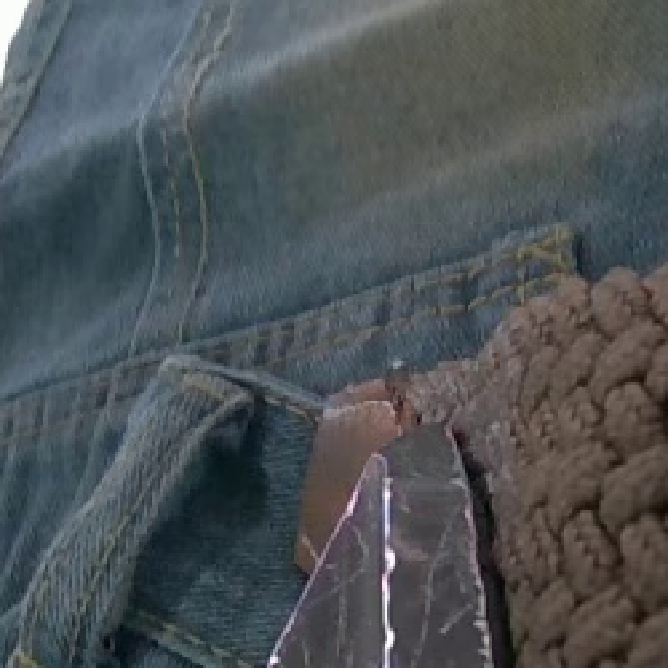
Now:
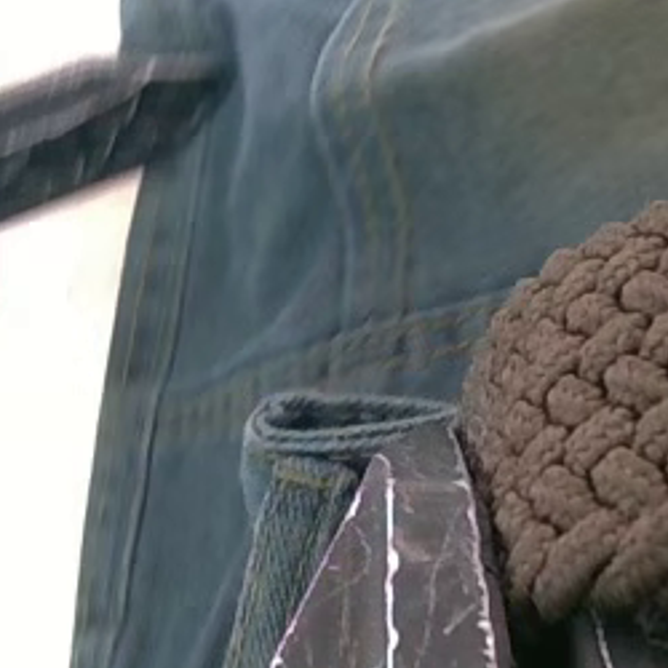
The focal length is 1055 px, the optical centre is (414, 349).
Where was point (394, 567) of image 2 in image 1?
on the gripper
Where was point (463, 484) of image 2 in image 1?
on the gripper
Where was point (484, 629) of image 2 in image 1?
on the gripper
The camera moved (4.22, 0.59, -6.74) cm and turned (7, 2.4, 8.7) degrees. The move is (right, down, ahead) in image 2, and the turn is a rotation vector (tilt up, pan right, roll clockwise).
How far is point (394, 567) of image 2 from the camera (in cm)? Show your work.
Match in image 1: it moves with the camera, so can't triangulate
Depth by eye ≈ 6.7 cm
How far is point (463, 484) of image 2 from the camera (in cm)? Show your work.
Match in image 1: it moves with the camera, so can't triangulate
Depth by eye ≈ 7.5 cm
